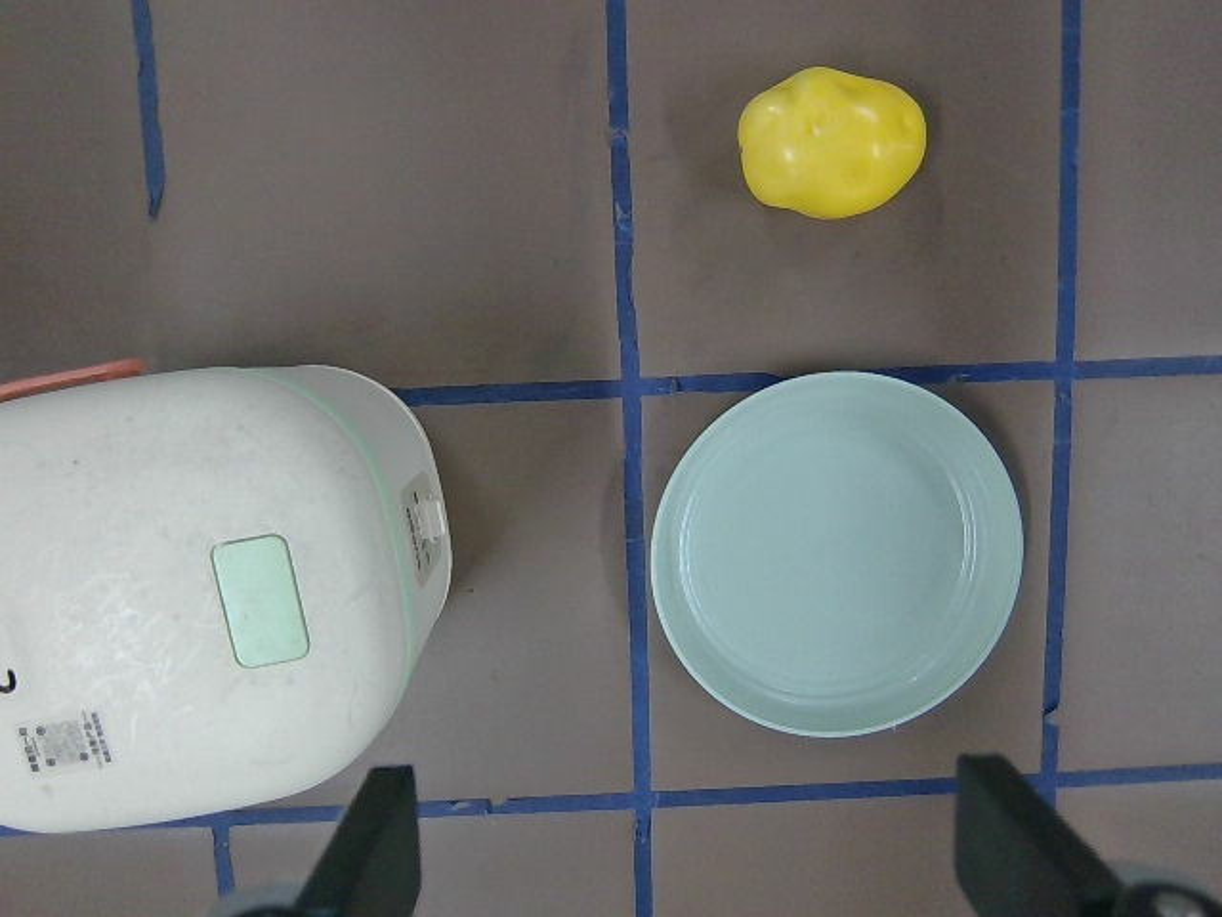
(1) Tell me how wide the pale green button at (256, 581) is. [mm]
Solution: ~26mm
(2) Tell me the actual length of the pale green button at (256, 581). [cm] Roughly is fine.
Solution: ~4cm
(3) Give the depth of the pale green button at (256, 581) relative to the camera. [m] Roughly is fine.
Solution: ~0.31m
